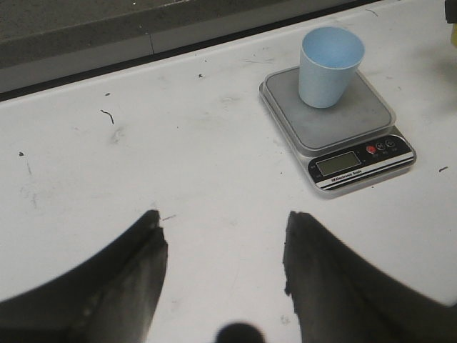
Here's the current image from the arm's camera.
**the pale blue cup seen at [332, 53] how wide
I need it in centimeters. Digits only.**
7.0

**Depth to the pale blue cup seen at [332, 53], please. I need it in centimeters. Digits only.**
46.1

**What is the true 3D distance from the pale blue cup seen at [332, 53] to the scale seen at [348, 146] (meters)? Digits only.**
0.123

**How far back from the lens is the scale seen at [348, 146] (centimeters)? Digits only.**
45.8

